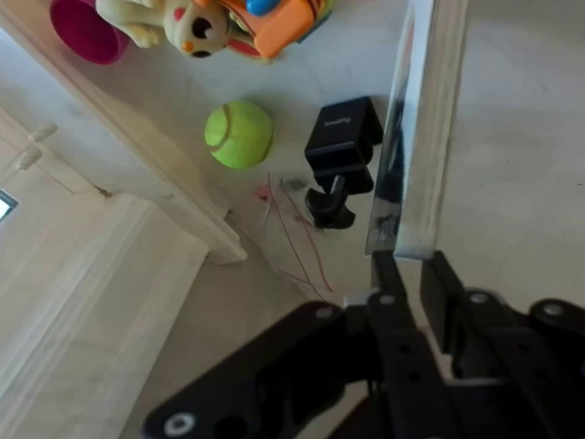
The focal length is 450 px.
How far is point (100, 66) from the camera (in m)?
0.438
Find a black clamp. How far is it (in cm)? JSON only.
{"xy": [342, 146], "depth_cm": 36.7}
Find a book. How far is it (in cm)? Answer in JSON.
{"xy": [425, 134], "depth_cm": 14.9}
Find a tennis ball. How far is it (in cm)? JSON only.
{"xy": [239, 134], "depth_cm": 40.5}
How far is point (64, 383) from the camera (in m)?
0.385
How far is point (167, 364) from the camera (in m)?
0.486
